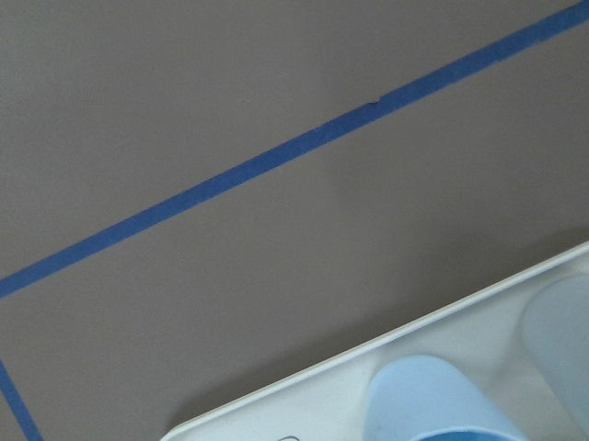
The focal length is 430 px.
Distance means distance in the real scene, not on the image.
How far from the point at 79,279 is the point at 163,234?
5.7cm

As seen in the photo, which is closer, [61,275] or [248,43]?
[248,43]

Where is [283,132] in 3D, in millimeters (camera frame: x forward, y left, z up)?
(226, 6, 48)

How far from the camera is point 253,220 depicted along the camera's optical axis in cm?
23.3

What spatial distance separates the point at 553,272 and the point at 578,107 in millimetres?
85

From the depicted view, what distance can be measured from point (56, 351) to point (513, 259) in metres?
0.263

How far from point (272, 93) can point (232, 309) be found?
120 millimetres

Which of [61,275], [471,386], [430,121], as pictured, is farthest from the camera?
[61,275]

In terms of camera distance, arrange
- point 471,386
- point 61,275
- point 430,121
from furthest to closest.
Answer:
point 61,275, point 430,121, point 471,386

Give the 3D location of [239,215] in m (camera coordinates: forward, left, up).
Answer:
(0.233, 0.030, 0.004)

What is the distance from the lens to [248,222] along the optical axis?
0.233 metres

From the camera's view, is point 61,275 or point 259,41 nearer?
point 259,41

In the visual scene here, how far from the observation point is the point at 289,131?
0.740 ft

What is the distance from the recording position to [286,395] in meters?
0.242

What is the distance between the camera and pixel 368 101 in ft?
0.723

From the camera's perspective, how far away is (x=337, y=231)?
23.0 centimetres

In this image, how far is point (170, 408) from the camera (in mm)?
250

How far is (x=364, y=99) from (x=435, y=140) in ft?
0.138

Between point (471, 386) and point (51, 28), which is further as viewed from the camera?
point (51, 28)

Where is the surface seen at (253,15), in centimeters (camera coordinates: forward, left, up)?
(22.0, 2.1, 10.7)

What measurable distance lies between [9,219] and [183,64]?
0.134m

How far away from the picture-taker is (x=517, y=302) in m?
0.225

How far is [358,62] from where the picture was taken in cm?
21.9
